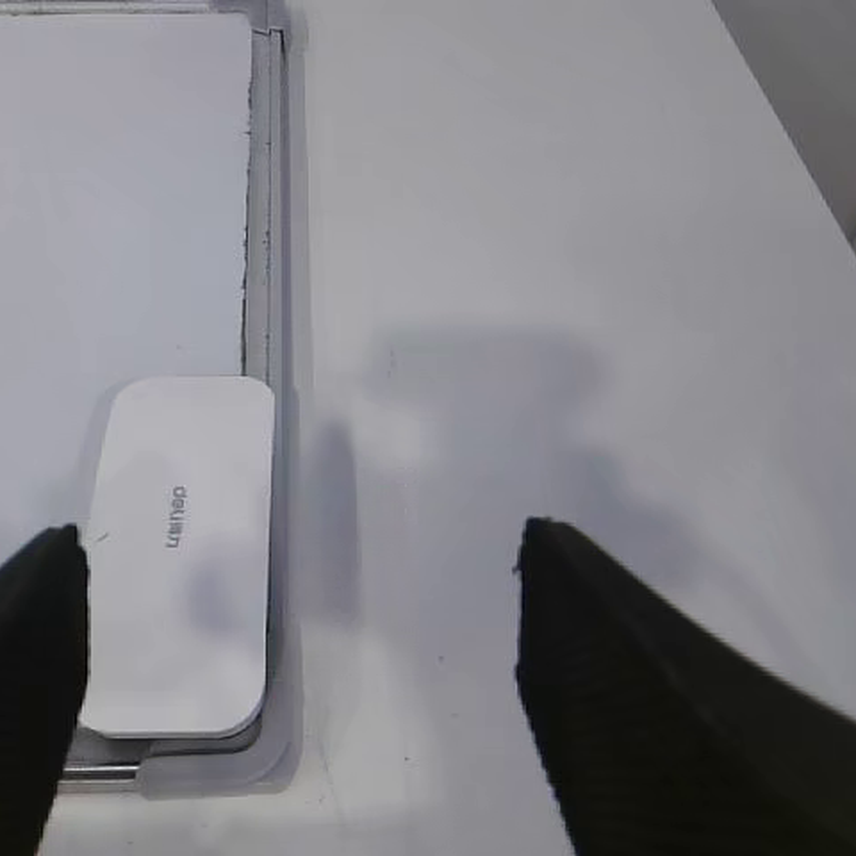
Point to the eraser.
(179,557)

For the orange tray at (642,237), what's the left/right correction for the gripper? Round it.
There isn't an orange tray in this view.

